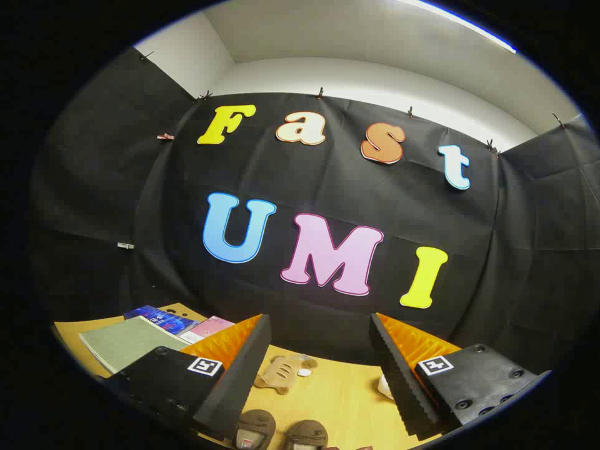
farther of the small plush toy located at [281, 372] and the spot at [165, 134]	the spot at [165, 134]
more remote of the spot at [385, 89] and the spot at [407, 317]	the spot at [385, 89]
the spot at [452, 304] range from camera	662 millimeters
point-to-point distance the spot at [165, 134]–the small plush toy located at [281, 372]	1529 millimeters
